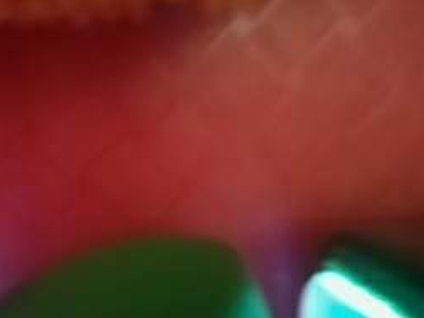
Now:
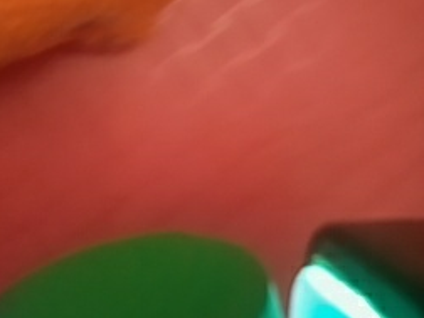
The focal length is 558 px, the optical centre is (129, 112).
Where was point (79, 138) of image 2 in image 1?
[377, 109]
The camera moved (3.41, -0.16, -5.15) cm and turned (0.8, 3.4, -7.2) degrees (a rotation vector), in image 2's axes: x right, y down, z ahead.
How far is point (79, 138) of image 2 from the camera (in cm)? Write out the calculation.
Same point in image 1: (377, 109)
Lens distortion: small
Corrected for the turn = (377, 109) rotated by (-0.8, -3.4, 7.2) degrees = (336, 145)
Shift in x = 336 - 79 = 257 px
Pixels from centre = 336 - 129 = 207 px
Depth = (focal length * move right - pixels from centre * move ahead) / shift = (558 * 3.41 - 207 * (-5.15)) / 257 = (1902.78 - (-1066.05)) / 257 = 2968.83 / 257 = 11.6 cm
